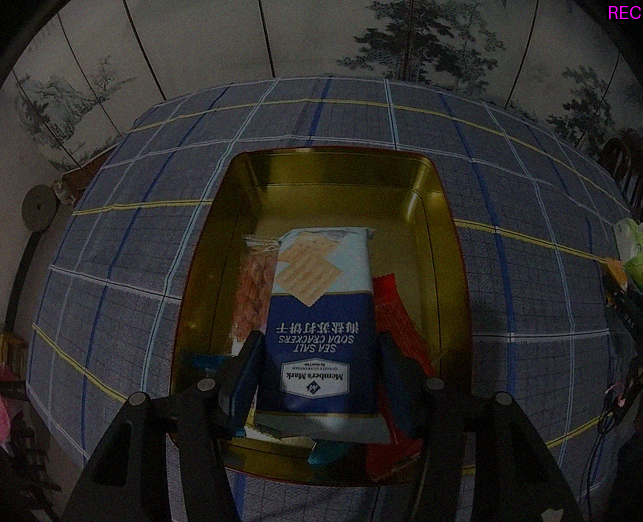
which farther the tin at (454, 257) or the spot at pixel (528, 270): the spot at pixel (528, 270)
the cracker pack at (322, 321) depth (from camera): 10.4cm
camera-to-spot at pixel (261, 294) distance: 16.8cm
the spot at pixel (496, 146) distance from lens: 26.3cm
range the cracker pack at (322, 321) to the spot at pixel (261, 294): 7.7cm
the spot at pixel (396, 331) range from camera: 13.4cm
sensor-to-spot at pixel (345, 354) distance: 9.4cm
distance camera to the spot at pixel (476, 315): 17.1cm
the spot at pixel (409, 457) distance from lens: 9.9cm
